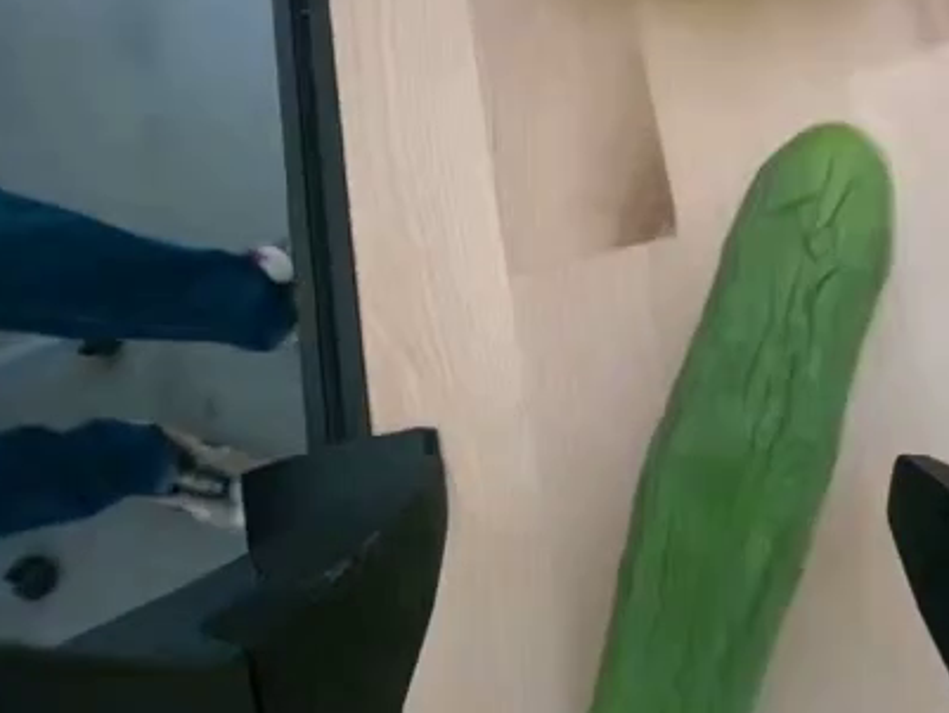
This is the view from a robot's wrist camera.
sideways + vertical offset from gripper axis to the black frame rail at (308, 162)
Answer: Go 9.7 centimetres to the left and 2.9 centimetres up.
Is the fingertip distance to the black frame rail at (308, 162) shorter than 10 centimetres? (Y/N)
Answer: N
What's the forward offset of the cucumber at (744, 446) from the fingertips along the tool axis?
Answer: That'd be 4.0 centimetres.
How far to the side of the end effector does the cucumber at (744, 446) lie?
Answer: Something like 1.9 centimetres to the right.
